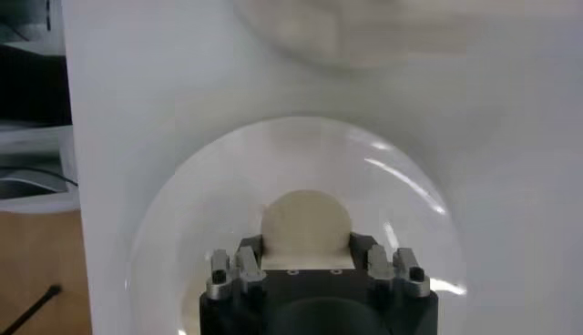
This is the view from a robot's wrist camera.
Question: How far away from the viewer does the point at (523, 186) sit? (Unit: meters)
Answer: I'd estimate 0.316 meters.

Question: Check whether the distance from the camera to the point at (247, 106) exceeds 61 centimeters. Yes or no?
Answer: no

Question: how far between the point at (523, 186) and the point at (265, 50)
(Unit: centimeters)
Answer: The distance is about 30.4 centimeters.

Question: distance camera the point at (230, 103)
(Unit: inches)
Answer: It's roughly 11.3 inches from the lens.

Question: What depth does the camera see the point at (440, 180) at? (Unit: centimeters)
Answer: About 30.7 centimeters from the camera.

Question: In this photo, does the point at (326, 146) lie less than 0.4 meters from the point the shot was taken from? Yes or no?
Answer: yes

